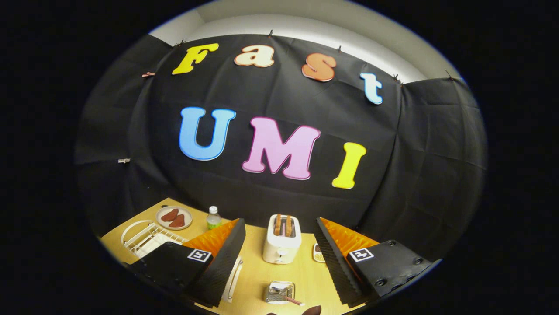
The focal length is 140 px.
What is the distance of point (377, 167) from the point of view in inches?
30.32

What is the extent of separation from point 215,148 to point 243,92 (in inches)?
13.65

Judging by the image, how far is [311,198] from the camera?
2.429ft

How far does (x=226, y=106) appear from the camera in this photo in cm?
61.1

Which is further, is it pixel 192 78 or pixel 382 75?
pixel 382 75

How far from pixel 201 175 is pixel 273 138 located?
1.413 ft

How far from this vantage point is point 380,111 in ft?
2.270

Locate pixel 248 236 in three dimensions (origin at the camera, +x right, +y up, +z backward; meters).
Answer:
(-0.158, -0.374, -0.552)

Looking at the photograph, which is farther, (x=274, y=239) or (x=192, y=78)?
(x=192, y=78)

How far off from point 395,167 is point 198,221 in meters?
1.191

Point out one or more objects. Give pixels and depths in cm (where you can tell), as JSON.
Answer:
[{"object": "round plate", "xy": [174, 217], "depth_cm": 48.4}, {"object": "small bottle", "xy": [213, 218], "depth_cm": 42.5}, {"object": "white toaster", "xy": [282, 239], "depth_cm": 40.0}, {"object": "wooden table", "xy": [306, 275]}, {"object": "small metal basket", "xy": [278, 292]}, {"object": "white wire dish rack", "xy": [146, 237]}]

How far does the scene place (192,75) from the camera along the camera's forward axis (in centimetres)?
54.3

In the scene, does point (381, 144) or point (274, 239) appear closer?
point (274, 239)

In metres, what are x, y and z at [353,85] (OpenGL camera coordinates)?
(0.411, 0.520, -0.650)

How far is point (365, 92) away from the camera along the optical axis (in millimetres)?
659

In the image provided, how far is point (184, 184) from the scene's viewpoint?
2.145 ft

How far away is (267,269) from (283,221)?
0.756ft

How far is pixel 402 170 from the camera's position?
0.671 metres
